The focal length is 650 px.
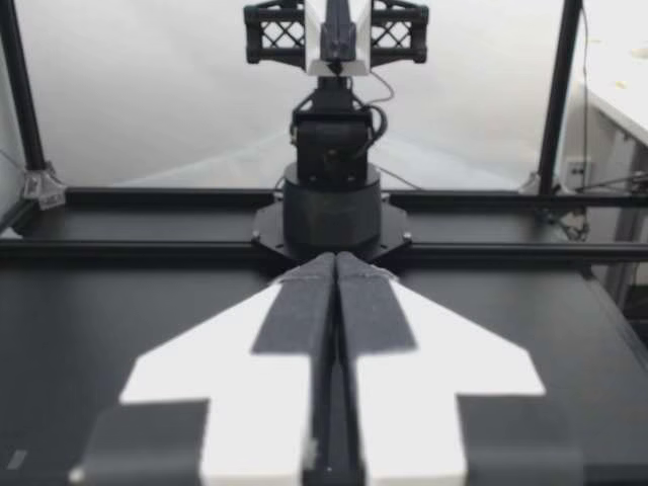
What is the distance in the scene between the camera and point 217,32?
88.3cm

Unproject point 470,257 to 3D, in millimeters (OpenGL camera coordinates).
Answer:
(146, -21, -747)

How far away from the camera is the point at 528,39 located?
0.909m

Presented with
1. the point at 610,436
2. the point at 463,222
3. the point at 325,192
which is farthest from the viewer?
the point at 463,222

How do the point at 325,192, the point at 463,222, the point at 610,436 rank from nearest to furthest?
the point at 610,436, the point at 325,192, the point at 463,222

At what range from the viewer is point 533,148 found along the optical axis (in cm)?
97.8

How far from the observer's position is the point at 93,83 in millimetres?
909

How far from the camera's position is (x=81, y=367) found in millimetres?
556

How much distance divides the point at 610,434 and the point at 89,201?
704 mm

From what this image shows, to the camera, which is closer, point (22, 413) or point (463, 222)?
point (22, 413)

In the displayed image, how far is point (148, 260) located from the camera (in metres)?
0.733

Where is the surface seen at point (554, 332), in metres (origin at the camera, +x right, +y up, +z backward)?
(0.201, -0.089, -0.619)

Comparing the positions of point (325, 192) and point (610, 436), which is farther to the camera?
point (325, 192)

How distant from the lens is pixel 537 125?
0.962m

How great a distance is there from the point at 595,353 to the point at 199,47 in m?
0.642

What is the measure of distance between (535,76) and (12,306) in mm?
736

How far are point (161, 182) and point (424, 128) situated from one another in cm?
40.3

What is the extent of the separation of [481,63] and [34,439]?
73.3cm

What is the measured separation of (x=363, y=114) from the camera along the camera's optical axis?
61.1 cm

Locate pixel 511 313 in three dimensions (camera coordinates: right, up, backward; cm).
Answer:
(16.8, -7.4, -64.7)

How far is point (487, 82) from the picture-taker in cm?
93.4

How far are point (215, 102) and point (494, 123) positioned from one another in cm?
41.0

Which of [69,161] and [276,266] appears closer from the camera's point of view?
[276,266]
